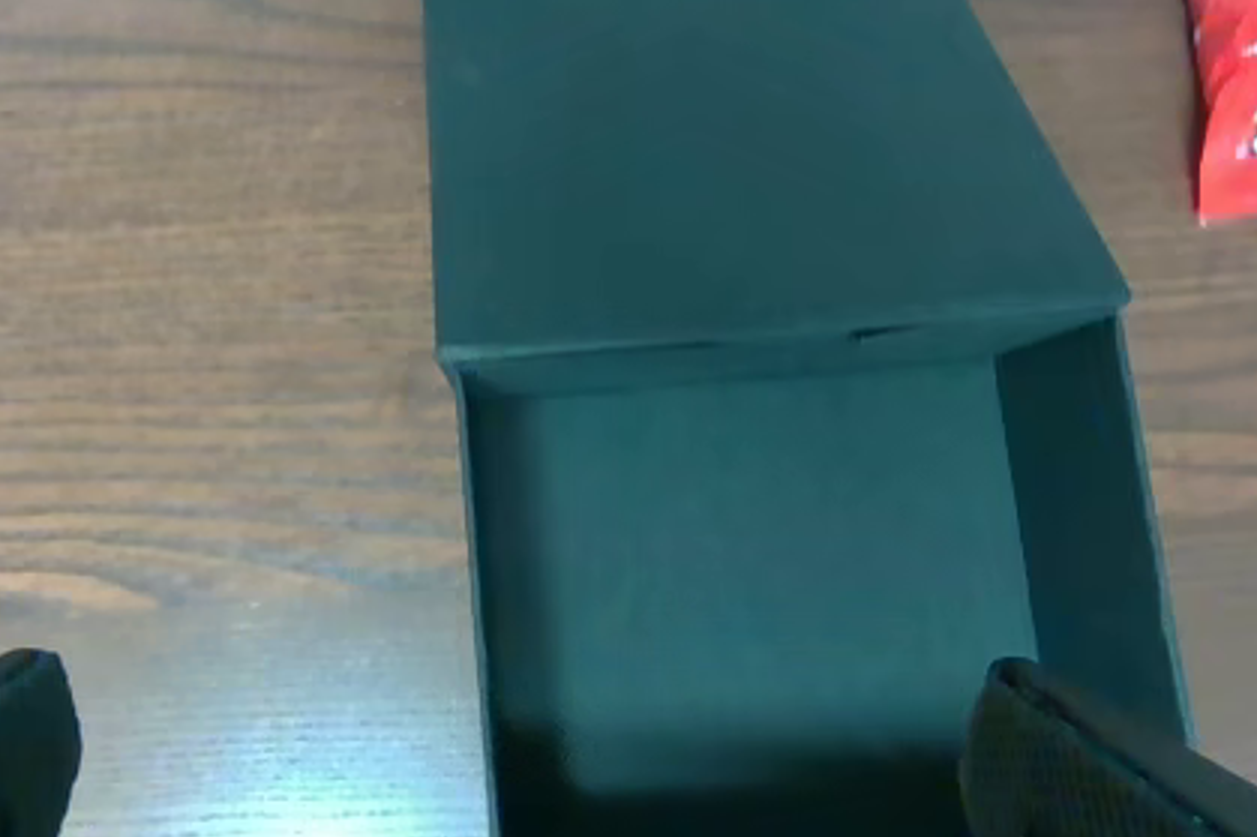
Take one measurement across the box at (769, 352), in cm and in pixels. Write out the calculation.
Physical size ≈ 19.7 cm
Edges: (458, 388), (1114, 313)
Size in pixels = √((1114 - 458)² + (388 - 313)²) = 660 px
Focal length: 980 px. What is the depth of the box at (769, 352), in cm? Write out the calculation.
Depth = focal length · physical size / size in pixels = 980 · 19.7 / 660 = 29.3 cm
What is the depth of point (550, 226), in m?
0.31
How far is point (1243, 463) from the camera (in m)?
0.35
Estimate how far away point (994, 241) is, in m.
0.29
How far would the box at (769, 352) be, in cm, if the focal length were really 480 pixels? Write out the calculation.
Depth = focal length · physical size / size in pixels = 480 · 19.7 / 660 = 14.3 cm
